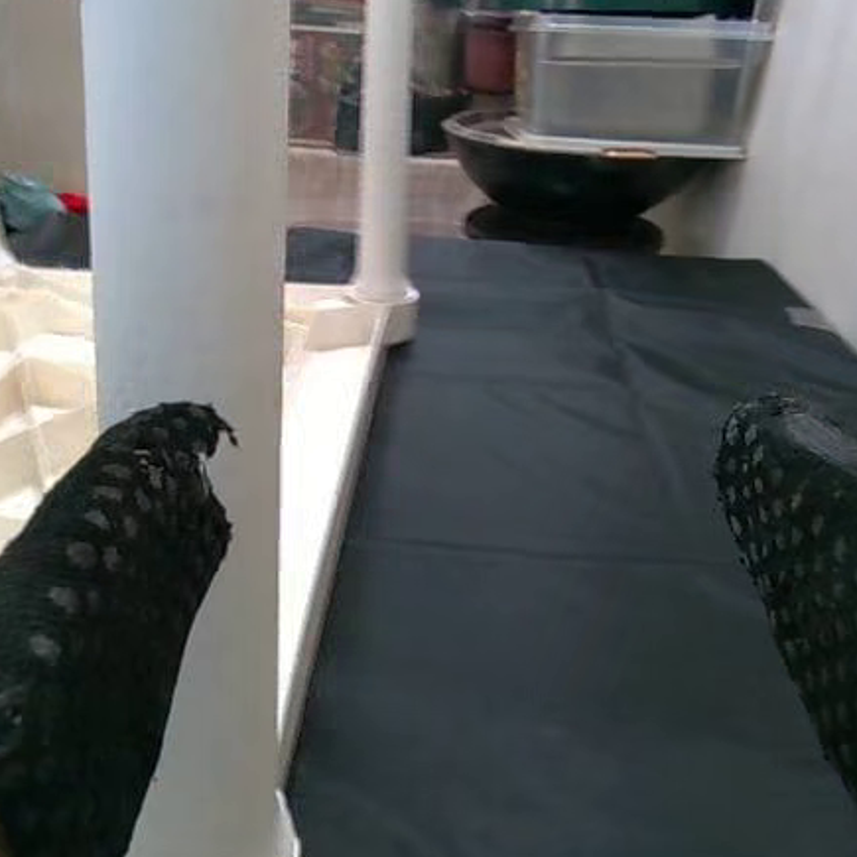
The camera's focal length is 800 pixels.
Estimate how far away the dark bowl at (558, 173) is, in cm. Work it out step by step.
Physical size ≈ 28.7 cm
Edges: (454, 148), (663, 198)
Size in the image = sqrt((663 - 454)^2 + (198 - 148)^2) = 215 px
Distance from the camera = focal length * physical size / size in the image = 800 * 28.7 / 215 = 106.8 cm
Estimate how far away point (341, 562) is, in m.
0.40
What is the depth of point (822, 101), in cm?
81.4
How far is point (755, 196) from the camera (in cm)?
95.8
